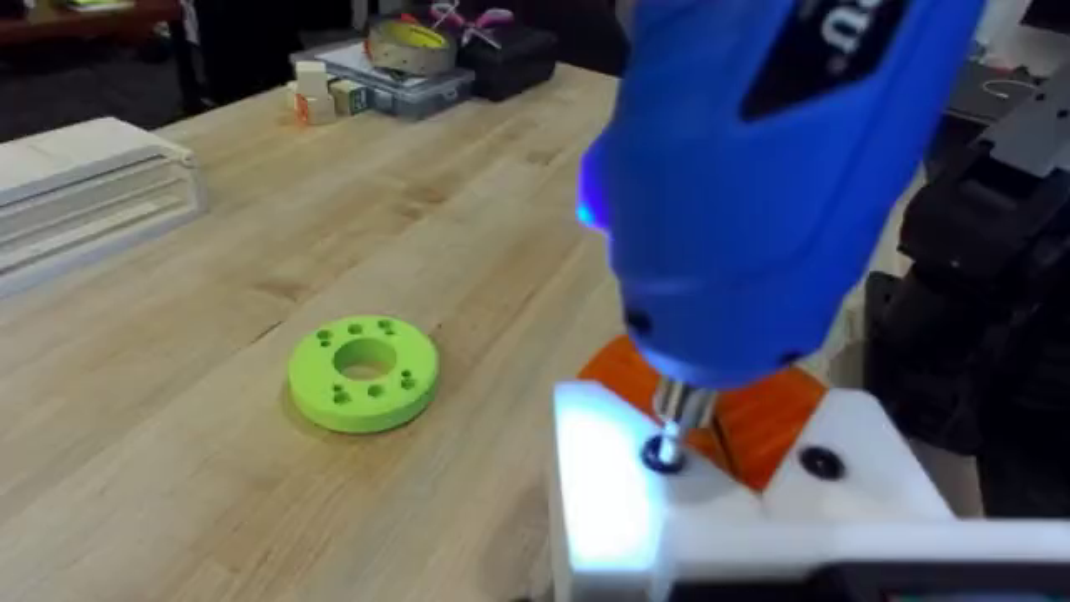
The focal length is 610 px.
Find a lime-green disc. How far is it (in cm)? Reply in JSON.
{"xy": [365, 360], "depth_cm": 39.0}
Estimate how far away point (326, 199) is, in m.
0.553
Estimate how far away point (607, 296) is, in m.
0.486
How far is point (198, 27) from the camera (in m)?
2.323
